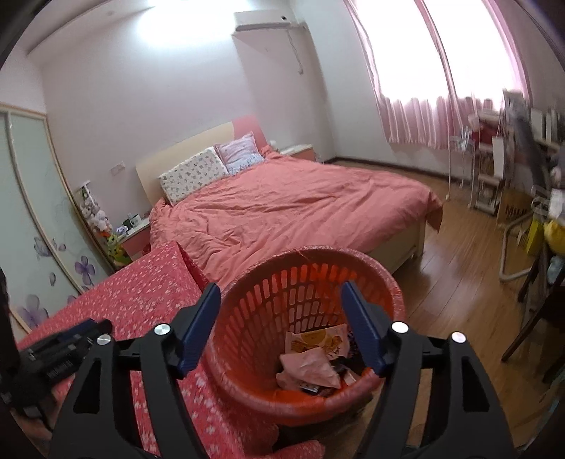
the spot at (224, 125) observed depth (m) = 2.149
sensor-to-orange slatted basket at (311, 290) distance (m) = 0.408
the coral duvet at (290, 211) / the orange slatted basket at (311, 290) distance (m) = 0.708
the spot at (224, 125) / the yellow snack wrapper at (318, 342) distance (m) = 2.354
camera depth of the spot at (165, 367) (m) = 0.051
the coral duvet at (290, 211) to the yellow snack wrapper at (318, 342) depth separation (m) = 0.694
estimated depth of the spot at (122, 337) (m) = 0.274
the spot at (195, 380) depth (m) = 0.197
